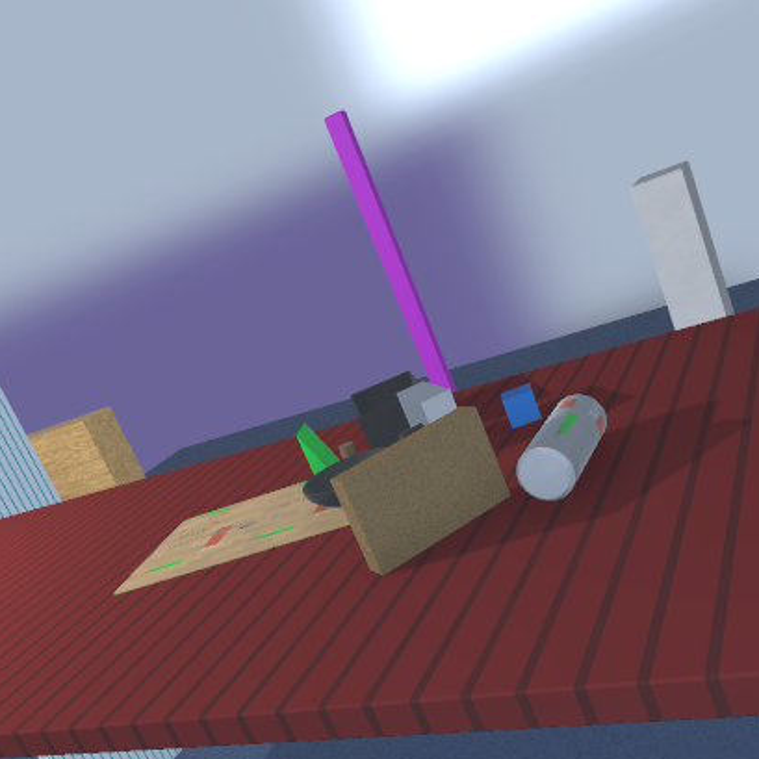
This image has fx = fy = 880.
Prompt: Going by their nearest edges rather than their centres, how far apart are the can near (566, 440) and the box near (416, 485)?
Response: 2.7 cm

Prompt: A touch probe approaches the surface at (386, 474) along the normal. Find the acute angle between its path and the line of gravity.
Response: 90 degrees

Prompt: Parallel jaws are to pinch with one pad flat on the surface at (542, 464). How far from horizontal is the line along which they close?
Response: 0 degrees

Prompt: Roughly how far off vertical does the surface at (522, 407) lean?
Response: 1 degree

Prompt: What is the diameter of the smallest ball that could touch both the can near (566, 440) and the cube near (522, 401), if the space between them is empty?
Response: 12.5 cm

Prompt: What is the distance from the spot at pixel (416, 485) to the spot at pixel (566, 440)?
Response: 14.0 cm

